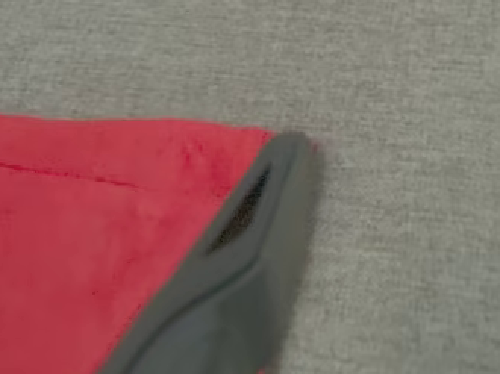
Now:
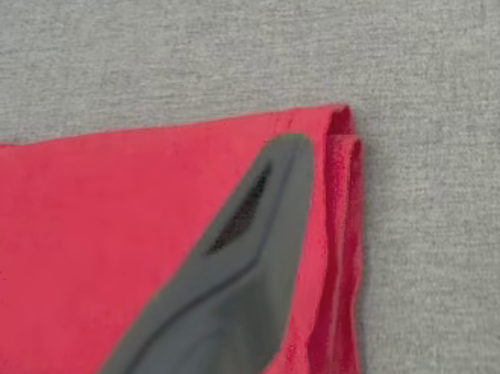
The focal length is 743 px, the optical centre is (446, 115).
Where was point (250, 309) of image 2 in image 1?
on the gripper
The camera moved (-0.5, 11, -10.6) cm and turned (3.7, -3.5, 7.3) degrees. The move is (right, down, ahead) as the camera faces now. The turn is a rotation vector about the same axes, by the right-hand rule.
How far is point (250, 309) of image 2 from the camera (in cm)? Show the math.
In image 1: it moves with the camera, so can't triangulate
Depth by eye ≈ 8.2 cm
